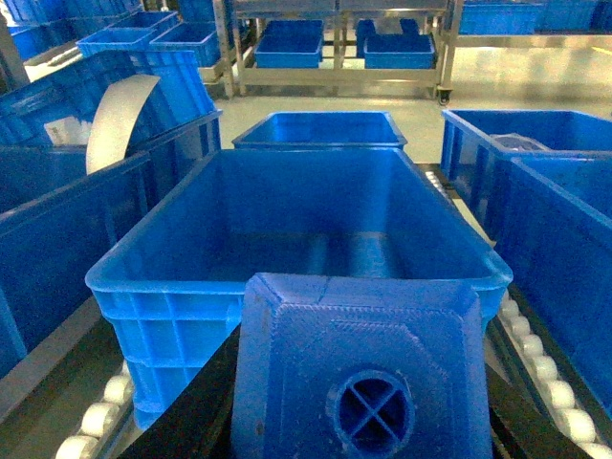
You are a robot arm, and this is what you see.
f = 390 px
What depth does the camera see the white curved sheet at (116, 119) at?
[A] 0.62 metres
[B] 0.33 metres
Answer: A
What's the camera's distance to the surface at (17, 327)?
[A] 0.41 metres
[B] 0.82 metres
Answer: A
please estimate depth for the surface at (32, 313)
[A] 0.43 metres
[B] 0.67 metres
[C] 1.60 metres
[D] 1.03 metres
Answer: A
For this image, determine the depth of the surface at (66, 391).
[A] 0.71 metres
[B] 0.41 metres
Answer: B
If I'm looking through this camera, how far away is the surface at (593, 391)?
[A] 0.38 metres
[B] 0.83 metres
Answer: A
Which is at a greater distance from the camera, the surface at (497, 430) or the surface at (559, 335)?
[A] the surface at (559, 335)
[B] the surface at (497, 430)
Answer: A
